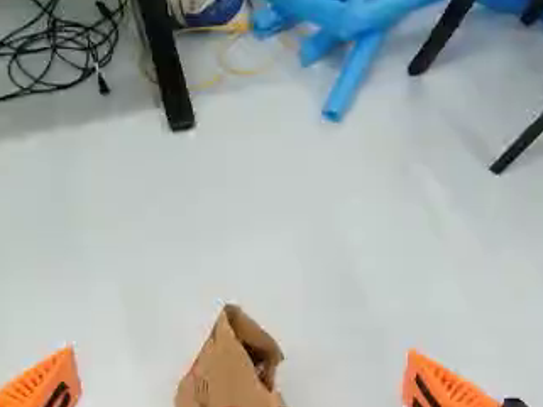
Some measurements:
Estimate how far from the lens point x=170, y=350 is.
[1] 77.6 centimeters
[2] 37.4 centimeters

1

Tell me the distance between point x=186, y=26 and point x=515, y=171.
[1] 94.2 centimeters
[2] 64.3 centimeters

1

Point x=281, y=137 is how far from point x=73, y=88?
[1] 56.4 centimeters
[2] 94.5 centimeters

1

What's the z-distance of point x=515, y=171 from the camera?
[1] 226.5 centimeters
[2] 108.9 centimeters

2

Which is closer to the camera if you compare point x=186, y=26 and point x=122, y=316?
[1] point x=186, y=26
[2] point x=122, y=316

2

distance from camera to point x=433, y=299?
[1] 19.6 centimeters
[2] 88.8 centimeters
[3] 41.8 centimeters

2

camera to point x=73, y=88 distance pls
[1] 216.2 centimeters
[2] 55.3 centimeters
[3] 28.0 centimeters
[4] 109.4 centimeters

4

